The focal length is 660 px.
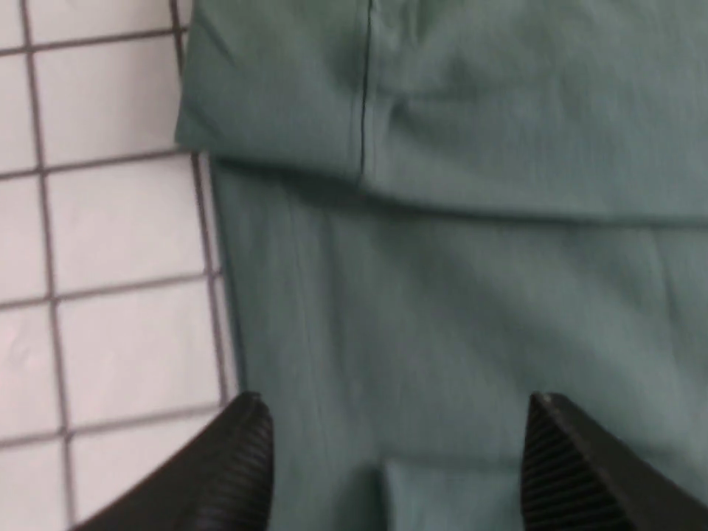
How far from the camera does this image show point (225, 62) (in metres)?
0.215

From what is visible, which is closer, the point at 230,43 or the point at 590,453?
the point at 590,453

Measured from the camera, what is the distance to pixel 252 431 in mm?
100

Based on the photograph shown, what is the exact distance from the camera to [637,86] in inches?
8.63

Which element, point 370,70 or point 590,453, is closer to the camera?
point 590,453

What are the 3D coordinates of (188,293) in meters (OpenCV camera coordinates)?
(-0.052, 0.009, 0.212)

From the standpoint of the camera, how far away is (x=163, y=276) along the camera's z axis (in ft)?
0.697

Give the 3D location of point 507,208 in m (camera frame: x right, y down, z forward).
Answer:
(0.049, -0.018, 0.210)

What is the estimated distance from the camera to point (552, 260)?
0.210 metres

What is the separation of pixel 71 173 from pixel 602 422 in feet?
0.606

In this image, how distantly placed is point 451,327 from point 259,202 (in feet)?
0.239

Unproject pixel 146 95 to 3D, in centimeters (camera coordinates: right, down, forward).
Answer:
(-6.7, -5.5, 22.1)

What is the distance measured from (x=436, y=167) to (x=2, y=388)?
0.148m

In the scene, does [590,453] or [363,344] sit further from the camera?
[363,344]

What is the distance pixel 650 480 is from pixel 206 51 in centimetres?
18.6

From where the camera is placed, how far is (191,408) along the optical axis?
0.207m

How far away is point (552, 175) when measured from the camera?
21.2 cm

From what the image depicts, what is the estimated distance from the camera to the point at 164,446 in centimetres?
20.5

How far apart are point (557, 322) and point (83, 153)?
16.0cm

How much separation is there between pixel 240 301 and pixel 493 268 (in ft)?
0.263

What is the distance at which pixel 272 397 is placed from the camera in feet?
0.675
